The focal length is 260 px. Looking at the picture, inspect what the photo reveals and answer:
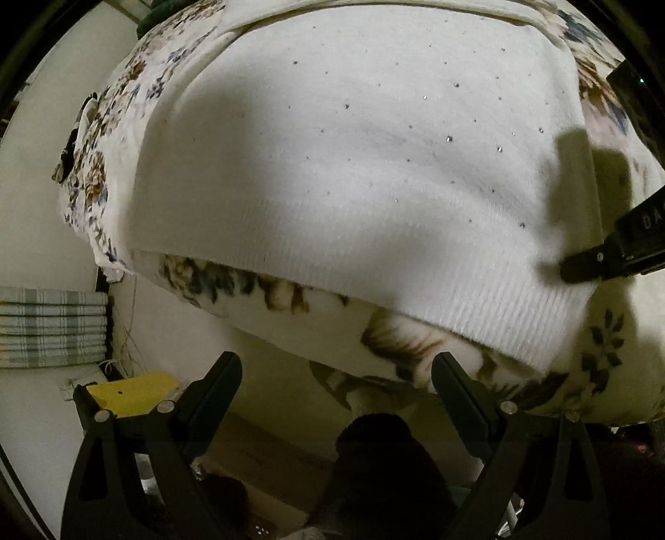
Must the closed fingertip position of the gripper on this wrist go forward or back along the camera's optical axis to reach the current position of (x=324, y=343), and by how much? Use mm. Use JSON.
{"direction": "forward", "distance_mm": 41}

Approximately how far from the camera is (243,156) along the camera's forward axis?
0.175 m

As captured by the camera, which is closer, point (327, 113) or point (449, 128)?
point (449, 128)

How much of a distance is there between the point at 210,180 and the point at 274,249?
0.093 metres

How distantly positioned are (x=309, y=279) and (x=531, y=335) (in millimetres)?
148

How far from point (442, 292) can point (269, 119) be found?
0.579 ft

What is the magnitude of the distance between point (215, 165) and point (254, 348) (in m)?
0.590

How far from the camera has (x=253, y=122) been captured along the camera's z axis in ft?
0.557

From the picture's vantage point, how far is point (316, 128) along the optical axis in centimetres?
15.4

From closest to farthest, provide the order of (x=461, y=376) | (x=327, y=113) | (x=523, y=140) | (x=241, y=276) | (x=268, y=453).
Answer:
(x=461, y=376) < (x=523, y=140) < (x=327, y=113) < (x=241, y=276) < (x=268, y=453)

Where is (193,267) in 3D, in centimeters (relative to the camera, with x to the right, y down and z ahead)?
(-12.8, -1.2, 20.5)

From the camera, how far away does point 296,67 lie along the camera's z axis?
0.155 meters

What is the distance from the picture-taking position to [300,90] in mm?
155

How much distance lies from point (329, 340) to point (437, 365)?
82mm

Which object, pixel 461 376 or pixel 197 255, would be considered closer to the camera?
pixel 461 376

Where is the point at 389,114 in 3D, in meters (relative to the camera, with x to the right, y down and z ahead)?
(0.036, -0.108, 0.136)

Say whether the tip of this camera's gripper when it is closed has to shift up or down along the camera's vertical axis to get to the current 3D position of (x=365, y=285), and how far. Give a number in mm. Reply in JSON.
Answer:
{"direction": "up", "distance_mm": 32}

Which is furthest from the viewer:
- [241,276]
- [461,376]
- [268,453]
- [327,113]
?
[268,453]

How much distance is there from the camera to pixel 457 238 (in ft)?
0.430

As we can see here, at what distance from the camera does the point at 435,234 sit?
135 millimetres

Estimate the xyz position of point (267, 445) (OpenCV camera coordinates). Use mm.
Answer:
(-194, 477, 608)

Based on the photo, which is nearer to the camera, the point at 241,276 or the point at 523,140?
the point at 523,140

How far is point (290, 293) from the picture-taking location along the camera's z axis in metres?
0.174

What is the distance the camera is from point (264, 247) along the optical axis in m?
0.173

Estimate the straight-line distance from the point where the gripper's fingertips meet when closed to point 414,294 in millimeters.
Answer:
54

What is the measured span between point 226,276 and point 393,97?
18.4 centimetres

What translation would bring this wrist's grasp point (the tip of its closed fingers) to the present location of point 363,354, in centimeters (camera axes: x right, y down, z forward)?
(1.9, 1.3, 3.1)
